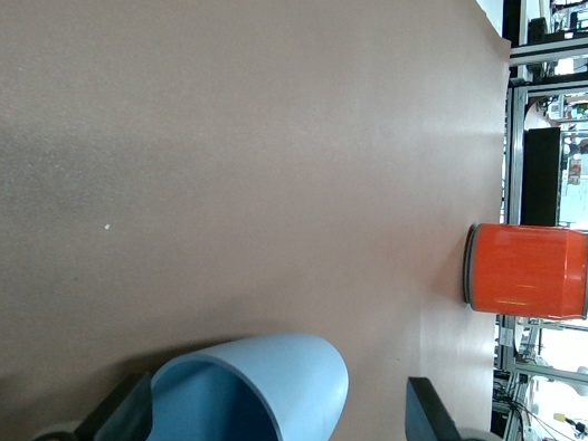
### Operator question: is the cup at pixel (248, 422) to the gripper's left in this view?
yes

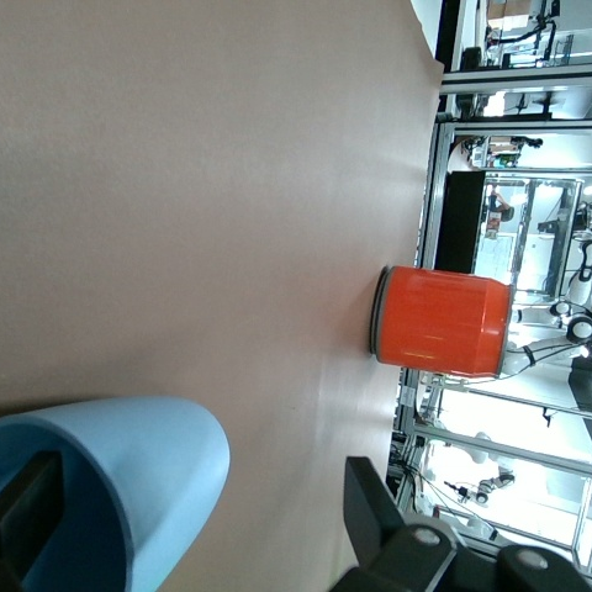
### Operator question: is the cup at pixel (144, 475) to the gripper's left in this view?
yes

